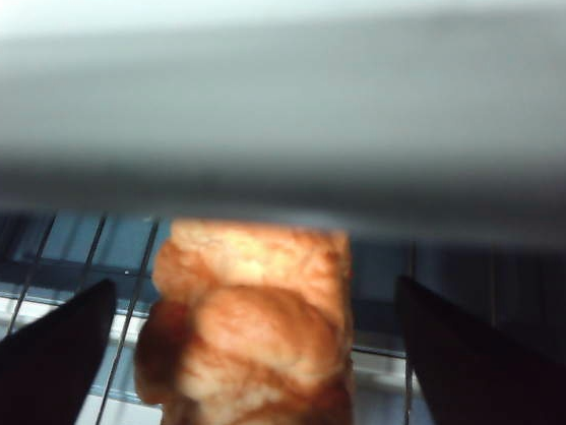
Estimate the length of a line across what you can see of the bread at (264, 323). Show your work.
True size: about 4.9 cm
Opposite edges: (145, 323), (352, 323)
Apparent size = 352 - 145 = 207 px
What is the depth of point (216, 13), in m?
0.112
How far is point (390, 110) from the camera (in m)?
0.106
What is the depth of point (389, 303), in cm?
18.9
